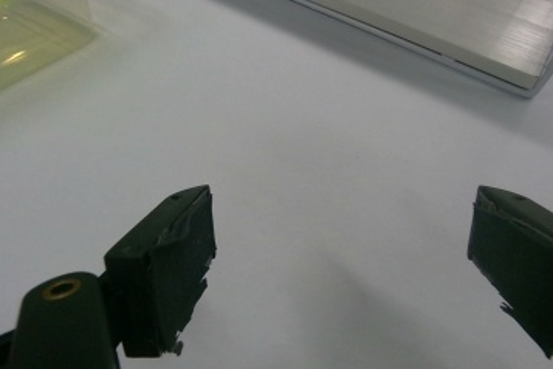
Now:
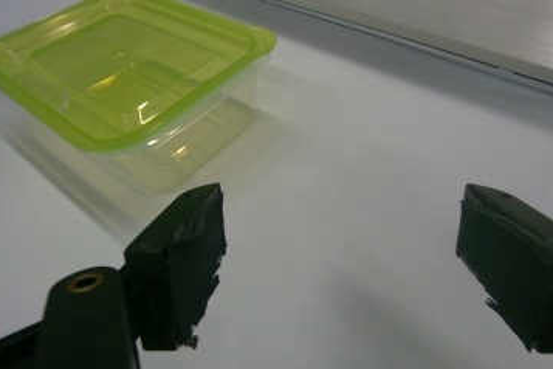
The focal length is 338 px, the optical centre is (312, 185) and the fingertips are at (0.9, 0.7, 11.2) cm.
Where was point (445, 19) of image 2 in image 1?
[393, 2]
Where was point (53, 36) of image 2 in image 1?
out of view
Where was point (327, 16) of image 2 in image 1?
out of view
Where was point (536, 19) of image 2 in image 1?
[479, 11]
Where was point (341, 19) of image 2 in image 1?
out of view
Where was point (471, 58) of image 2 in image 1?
[416, 43]
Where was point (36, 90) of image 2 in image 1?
out of view
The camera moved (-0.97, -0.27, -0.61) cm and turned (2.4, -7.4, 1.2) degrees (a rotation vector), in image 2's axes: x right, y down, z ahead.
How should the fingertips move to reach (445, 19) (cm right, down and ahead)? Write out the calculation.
Same point in image 1: (393, 2)
Lens distortion: small
Corrected for the turn = (393, 2) rotated by (-2.4, 7.4, -1.2) degrees = (435, 11)
Parallax in x = 435 - 445 = -10 px
Pixels from centre = 435 - 312 = 123 px
Depth = (focal length * move right - pixels from centre * move ahead) / parallax = (338 * (-0.97) - 123 * (-0.61)) / (-10) = (-327.86 - (-75.03)) / (-10) = -252.83 / (-10) = 25.3 cm
Right of the camera: about 10.1 cm
Down from the camera: about -12.6 cm
From the fingertips = (right, down, depth) - fingertips = (10.1, -12.6, 25.3) - (0.9, 0.7, 11.2) = (9.2, -13.3, 14.1) cm
Would closing now pinch that exact spot? no
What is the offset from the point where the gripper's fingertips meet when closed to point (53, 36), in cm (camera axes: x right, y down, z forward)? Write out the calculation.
Same point in image 1: out of view, so can't triangulate
Depth: about 21.0 cm
Right of the camera: about -16.3 cm
Down from the camera: about -9.4 cm
From the fingertips = (right, down, depth) - fingertips = (-16.3, -9.4, 21.0) - (0.9, 0.7, 11.2) = (-17.2, -10.1, 9.8) cm
Would closing now pinch that exact spot? no
